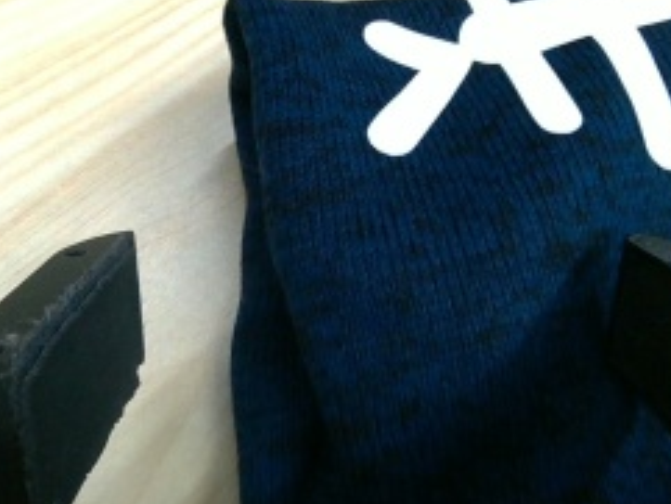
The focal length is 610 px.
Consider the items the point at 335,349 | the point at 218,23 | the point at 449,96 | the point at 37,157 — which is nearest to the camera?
the point at 335,349

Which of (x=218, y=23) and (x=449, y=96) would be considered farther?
(x=218, y=23)

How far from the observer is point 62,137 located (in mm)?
143

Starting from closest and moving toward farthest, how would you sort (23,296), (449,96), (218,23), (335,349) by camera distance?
(23,296), (335,349), (449,96), (218,23)

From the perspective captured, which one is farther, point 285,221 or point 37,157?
point 37,157

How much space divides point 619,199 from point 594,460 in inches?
1.61

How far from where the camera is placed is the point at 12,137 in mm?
141

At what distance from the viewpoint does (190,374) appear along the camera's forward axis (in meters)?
0.128

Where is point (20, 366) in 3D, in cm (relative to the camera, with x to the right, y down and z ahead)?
(-3.3, 1.2, 6.4)

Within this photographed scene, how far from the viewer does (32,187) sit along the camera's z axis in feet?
0.450

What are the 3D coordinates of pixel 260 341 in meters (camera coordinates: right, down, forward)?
(-0.013, 0.015, 0.104)

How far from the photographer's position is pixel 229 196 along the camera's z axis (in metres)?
0.146

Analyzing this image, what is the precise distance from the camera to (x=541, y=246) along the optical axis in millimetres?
100

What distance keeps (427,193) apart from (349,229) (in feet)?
0.054

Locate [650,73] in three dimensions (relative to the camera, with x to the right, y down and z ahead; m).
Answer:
(0.062, -0.035, 0.118)

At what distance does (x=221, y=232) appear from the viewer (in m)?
0.142

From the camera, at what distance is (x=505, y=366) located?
0.089 meters

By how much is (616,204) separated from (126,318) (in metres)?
0.079

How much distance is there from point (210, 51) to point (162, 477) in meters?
0.108

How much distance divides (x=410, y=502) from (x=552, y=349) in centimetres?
3.1

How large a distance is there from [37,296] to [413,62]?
77 millimetres

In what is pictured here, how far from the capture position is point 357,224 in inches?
4.32

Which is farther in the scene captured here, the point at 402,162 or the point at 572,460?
the point at 402,162
